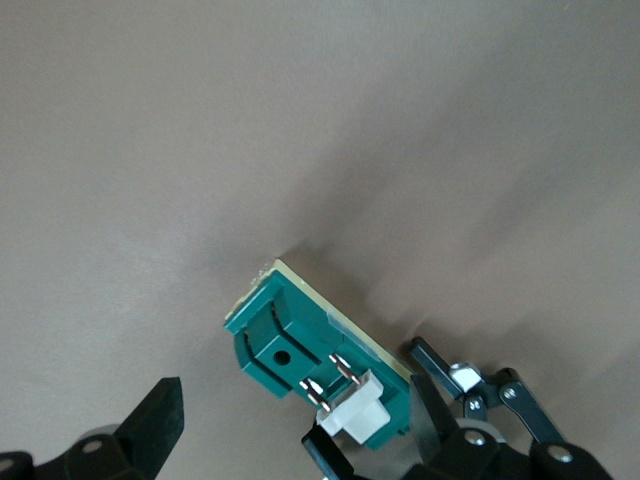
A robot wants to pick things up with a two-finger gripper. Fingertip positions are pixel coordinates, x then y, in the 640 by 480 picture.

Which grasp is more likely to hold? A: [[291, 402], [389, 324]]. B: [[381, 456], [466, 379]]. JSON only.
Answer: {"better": "A", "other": "misses"}

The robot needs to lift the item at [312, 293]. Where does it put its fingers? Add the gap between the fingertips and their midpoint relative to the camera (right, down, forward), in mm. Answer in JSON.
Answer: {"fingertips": [[256, 384], [367, 300]], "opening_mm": 85, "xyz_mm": [-7, 59, 223]}

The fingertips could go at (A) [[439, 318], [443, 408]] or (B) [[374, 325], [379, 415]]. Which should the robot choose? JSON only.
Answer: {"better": "A", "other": "misses"}

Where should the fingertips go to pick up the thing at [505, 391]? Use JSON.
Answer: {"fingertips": [[460, 406], [484, 336]]}

